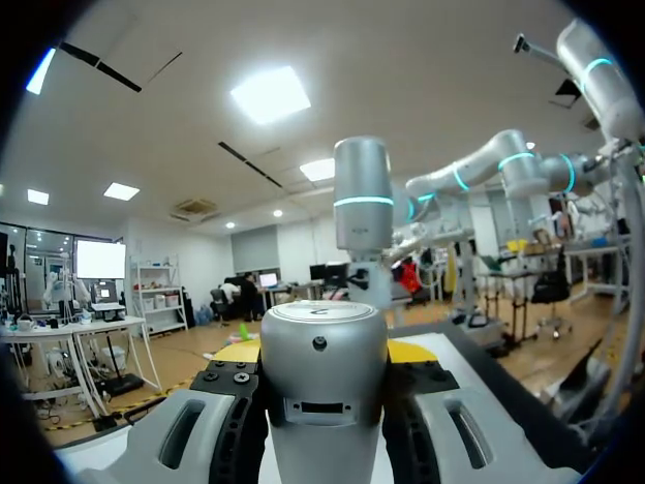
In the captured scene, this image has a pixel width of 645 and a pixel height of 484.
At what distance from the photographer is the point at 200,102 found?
5.064ft

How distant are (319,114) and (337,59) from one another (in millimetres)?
761

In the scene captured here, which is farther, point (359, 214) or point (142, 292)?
point (142, 292)

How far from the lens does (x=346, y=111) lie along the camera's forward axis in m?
2.10

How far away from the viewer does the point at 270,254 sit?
5412 mm

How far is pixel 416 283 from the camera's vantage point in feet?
13.08

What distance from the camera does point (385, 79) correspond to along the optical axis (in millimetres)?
1611

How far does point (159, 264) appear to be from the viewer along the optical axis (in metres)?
3.81

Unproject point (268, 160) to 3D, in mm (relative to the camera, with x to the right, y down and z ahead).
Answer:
(-777, -1159, 2915)

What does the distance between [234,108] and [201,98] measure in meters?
0.37

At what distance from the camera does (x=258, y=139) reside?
236.9 centimetres

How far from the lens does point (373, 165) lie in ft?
1.05

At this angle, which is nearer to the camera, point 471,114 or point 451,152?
point 471,114

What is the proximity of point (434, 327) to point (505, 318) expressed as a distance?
7.867 ft

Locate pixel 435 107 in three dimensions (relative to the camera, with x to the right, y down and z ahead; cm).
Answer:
(130.5, -159.2, 195.3)

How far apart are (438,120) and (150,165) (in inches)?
151.93

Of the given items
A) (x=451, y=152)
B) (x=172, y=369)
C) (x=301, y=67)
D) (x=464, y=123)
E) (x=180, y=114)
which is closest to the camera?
(x=301, y=67)

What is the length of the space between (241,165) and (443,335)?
10.223 feet

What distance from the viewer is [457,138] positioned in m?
2.54

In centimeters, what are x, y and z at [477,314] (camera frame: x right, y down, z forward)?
(159.1, 74.6, 175.9)

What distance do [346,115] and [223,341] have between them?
3.78m

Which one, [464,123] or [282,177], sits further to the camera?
[282,177]

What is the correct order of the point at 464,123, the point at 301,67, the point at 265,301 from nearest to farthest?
the point at 301,67, the point at 464,123, the point at 265,301
